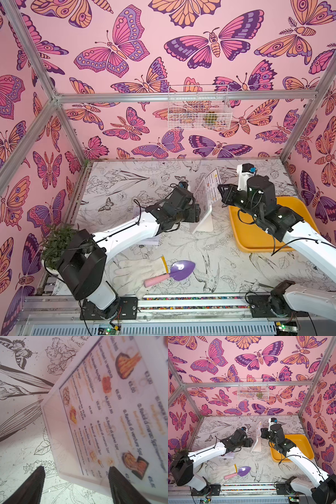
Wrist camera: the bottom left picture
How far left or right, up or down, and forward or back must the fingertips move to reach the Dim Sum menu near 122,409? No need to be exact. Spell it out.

Right four centimetres / up six centimetres / forward two centimetres

